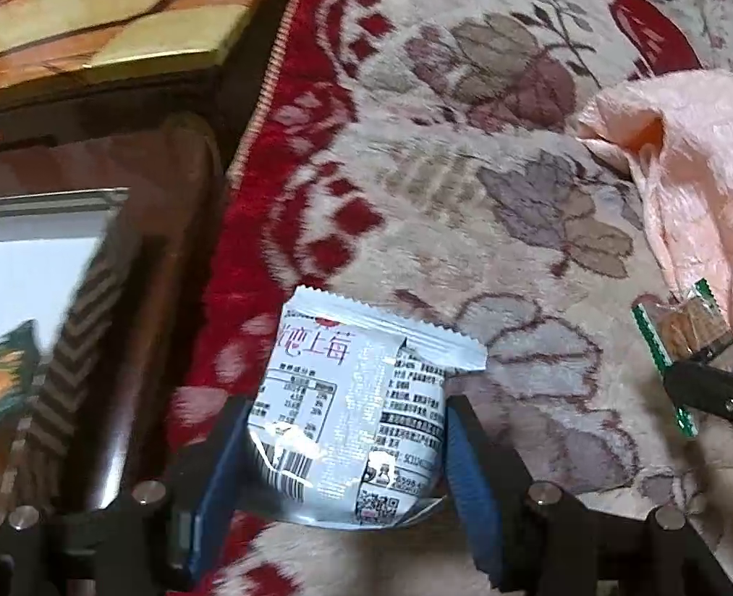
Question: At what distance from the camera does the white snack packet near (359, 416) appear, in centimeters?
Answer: Maybe 10.5 cm.

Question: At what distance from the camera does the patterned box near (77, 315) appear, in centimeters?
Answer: Maybe 17.0 cm.

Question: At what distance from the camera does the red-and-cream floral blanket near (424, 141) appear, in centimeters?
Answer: Maybe 32.2 cm.

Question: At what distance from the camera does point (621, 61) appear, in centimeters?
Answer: Maybe 36.2 cm.

